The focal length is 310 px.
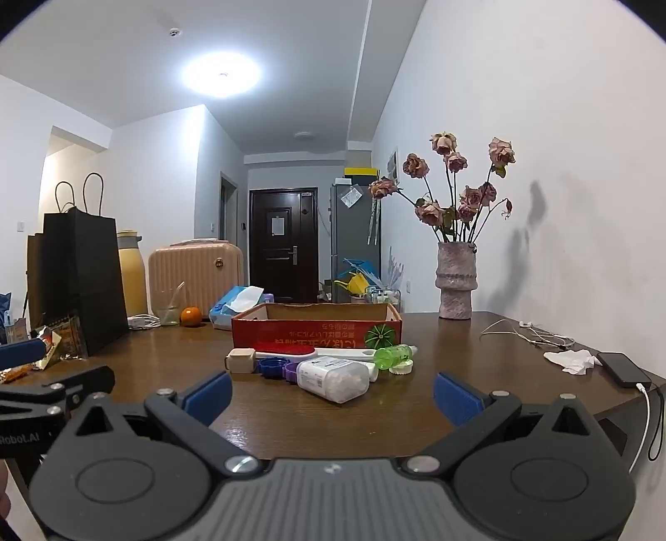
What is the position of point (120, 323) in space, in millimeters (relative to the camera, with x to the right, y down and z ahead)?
(-576, 62, 690)

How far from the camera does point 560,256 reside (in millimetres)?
642

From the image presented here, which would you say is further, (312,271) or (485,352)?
(312,271)

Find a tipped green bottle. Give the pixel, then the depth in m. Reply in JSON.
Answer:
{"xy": [391, 356], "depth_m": 0.447}

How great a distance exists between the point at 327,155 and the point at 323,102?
5.770ft

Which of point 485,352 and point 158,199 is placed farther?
point 158,199

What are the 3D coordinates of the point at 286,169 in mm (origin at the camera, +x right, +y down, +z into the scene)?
(-833, -2292, 5008)

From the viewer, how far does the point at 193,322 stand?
0.82m

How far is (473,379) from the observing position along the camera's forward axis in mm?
439

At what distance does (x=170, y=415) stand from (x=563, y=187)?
87.8 centimetres

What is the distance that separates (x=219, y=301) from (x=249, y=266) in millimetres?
4575

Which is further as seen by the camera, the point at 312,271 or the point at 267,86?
the point at 312,271

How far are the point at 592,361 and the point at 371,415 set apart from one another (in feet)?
1.43

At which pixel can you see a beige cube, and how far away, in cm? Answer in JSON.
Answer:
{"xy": [240, 360], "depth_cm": 48.2}

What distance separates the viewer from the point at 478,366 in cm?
49.4

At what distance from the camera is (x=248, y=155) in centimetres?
470.8

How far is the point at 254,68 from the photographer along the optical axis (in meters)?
2.20

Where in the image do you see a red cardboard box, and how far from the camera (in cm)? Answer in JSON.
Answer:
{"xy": [316, 331], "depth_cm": 57.5}

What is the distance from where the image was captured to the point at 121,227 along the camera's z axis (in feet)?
9.29

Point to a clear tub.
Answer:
[333,378]

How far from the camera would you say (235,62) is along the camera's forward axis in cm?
205.5
